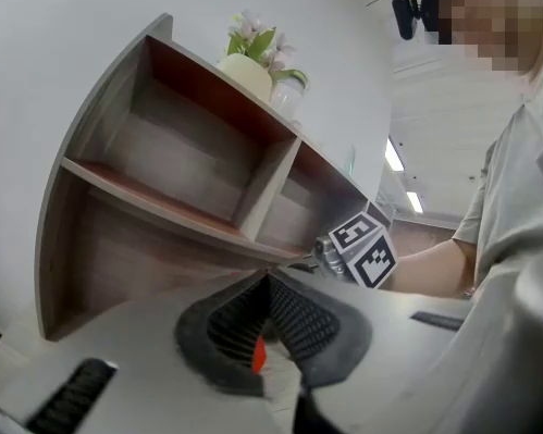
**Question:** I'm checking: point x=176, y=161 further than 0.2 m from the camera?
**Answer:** Yep

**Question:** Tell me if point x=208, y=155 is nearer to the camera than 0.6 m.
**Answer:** Yep

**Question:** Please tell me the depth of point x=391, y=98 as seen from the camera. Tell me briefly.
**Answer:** About 0.749 m from the camera.

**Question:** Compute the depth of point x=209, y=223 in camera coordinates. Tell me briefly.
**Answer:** 0.248 m.

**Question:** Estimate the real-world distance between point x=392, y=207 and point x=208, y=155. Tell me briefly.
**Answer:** Roughly 4.920 m in a straight line.

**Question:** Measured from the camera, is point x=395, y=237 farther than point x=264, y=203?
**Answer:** Yep

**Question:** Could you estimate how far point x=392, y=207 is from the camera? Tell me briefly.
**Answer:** Roughly 3.916 m from the viewpoint.

